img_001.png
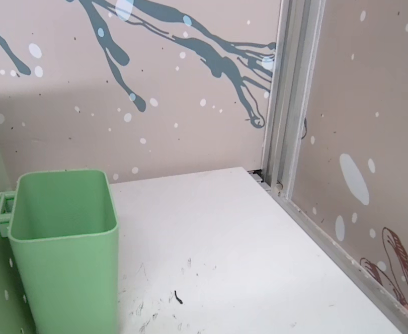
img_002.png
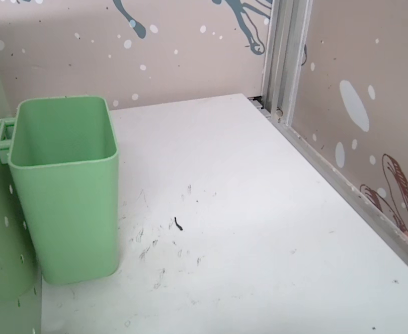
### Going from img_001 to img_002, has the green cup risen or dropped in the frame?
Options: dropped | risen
risen

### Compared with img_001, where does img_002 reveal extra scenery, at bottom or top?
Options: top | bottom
bottom

